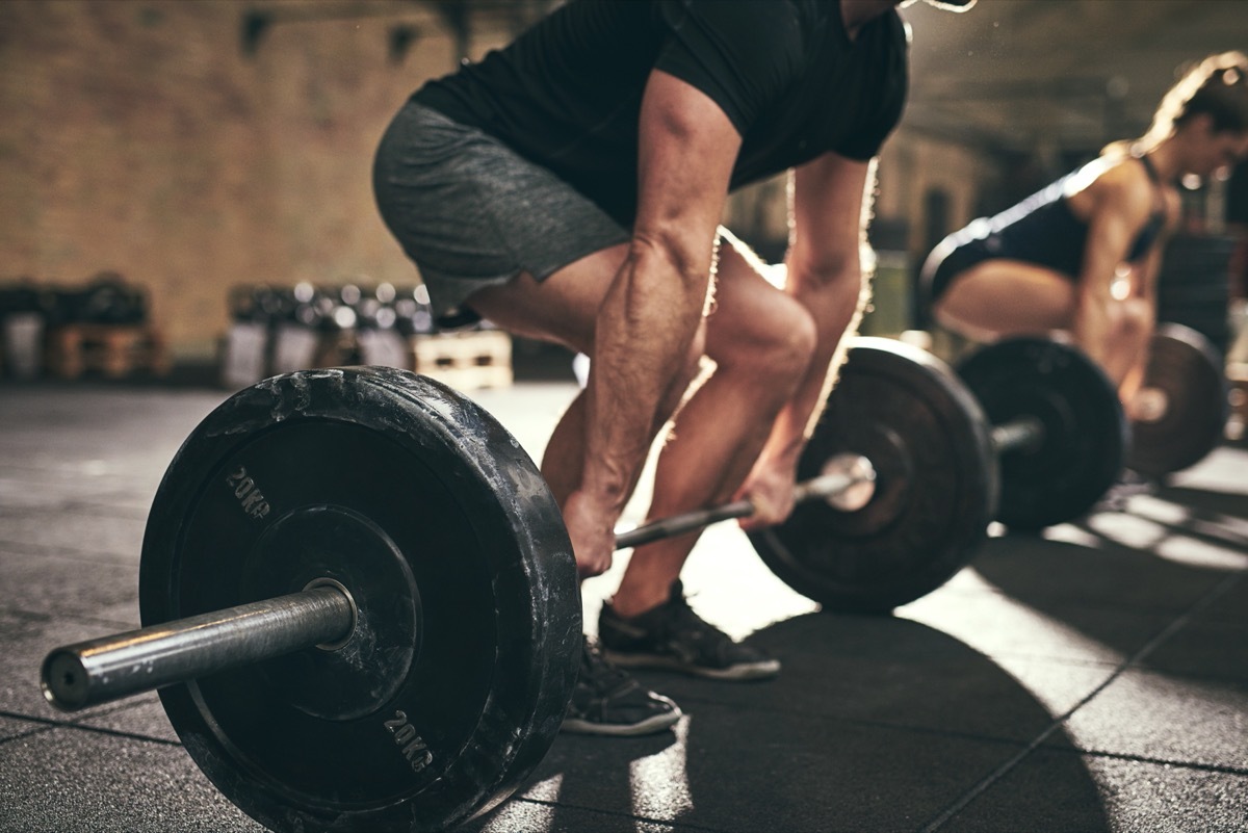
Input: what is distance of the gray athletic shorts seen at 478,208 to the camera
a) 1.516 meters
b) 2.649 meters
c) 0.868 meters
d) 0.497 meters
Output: b) 2.649 meters
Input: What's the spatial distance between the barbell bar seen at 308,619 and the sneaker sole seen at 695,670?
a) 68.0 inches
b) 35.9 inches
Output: b) 35.9 inches
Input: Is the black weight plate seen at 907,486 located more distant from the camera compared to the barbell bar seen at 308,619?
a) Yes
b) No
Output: a) Yes
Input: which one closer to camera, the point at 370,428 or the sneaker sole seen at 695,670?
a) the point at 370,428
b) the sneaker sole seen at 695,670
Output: a) the point at 370,428
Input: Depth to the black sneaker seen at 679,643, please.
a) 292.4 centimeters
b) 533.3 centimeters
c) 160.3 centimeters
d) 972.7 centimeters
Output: a) 292.4 centimeters
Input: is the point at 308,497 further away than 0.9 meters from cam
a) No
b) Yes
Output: b) Yes
